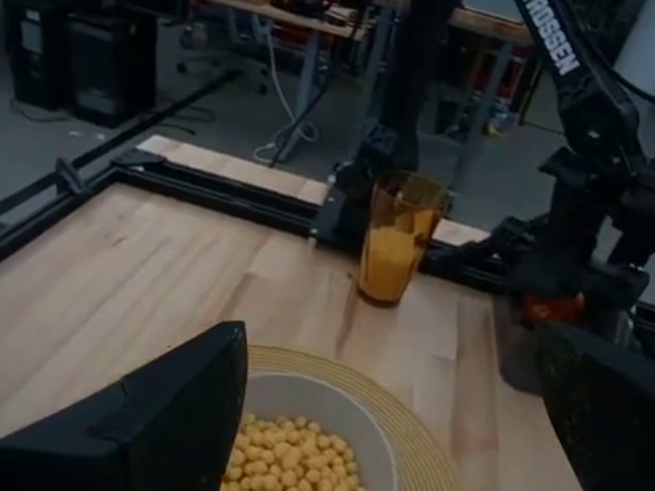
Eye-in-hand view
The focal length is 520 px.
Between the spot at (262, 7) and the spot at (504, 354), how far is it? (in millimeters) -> I get 2459 millimeters.
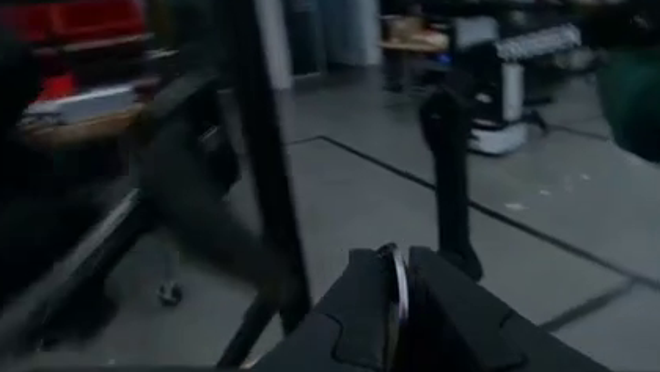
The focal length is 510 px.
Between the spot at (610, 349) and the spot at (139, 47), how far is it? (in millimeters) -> I get 3810 millimeters.
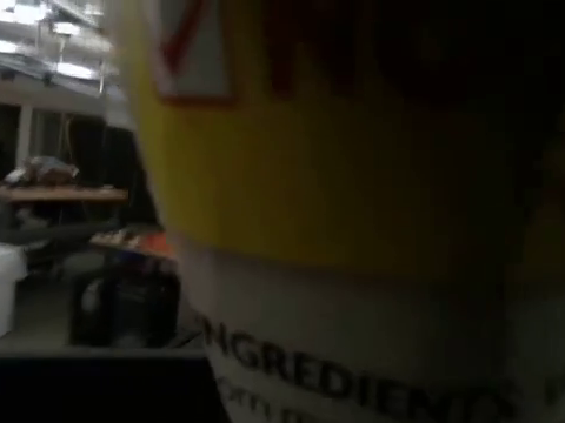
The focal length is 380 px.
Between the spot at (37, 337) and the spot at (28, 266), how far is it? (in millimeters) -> I get 530 millimeters.
